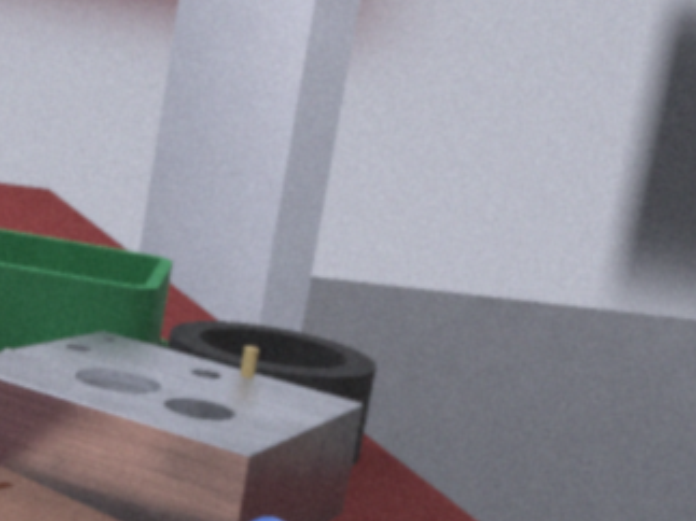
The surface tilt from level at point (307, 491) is 90°.
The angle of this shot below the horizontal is 8°.
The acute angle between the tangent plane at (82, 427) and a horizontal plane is 90°.
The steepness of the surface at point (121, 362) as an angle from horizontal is 2°.
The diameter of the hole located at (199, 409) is 0.029 metres.
